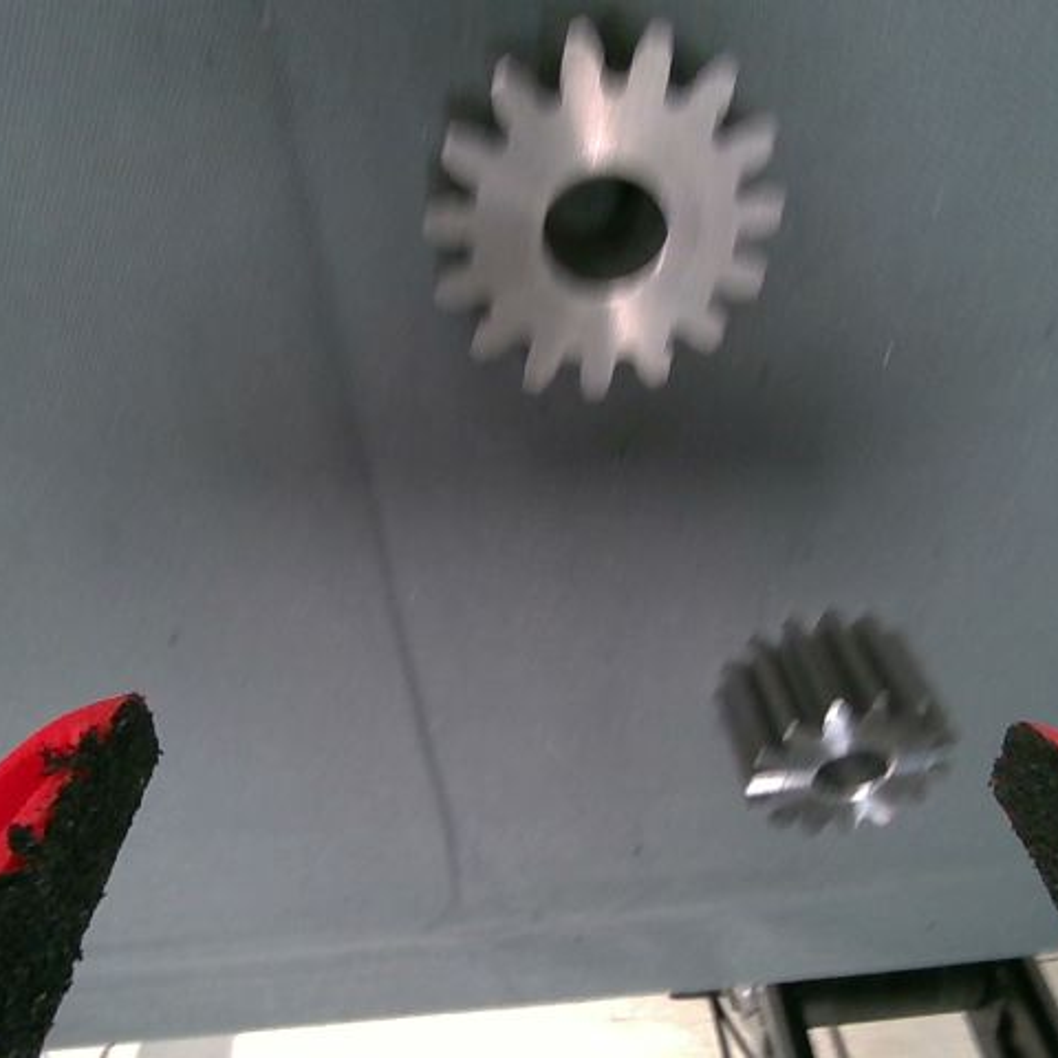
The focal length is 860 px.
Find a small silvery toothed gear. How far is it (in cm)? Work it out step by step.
Location: (605, 225)
Edge pixels: (444, 169), (750, 245)
Apparent size = sqrt((750 - 444)^2 + (245 - 169)^2) = 315 px
True size ≈ 4.4 cm
Depth = focal length * true size / apparent size = 860 * 4.4 / 315 = 12.0 cm
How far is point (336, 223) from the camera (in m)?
0.12
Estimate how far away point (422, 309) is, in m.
0.13
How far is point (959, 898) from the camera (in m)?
0.24
